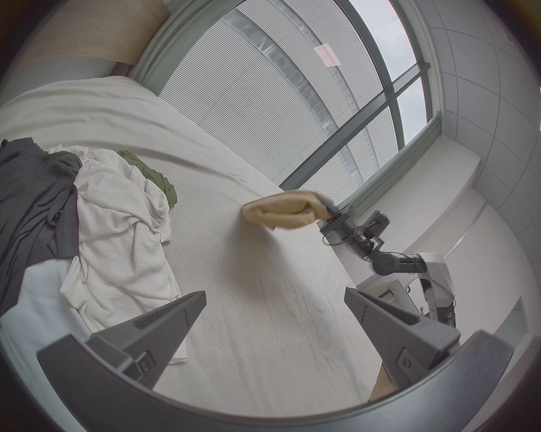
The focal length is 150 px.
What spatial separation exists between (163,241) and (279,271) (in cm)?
31.2

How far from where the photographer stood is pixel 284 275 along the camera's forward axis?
418mm

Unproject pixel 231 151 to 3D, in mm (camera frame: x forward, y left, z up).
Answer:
(928, 261, 426)

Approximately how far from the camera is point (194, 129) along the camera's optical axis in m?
0.70

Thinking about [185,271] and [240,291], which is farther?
[240,291]

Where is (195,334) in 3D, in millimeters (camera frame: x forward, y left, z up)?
(156, 104, -163)

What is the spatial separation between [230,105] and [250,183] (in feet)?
2.22

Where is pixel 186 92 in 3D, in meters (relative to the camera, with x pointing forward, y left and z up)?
(0.742, 0.570, 0.836)

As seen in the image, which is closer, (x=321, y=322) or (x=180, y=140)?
(x=321, y=322)

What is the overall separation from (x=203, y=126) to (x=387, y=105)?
1.75 metres

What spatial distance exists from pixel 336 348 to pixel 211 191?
60.2 centimetres

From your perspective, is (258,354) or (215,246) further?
(215,246)

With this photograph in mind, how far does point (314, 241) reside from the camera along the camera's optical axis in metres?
0.92

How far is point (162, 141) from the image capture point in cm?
38.1

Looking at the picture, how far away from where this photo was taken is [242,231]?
41.5cm

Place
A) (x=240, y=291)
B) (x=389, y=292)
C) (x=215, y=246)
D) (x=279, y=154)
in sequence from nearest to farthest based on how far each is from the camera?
(x=240, y=291) < (x=215, y=246) < (x=279, y=154) < (x=389, y=292)

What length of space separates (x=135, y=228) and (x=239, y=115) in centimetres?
112.4

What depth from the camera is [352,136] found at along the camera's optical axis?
1.22m

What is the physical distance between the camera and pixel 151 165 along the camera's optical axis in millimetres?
291

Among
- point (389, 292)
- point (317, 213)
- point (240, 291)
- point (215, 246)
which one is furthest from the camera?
point (389, 292)

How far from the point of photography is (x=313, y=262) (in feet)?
2.16

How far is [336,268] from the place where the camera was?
909 mm

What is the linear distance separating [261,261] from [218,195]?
0.23m
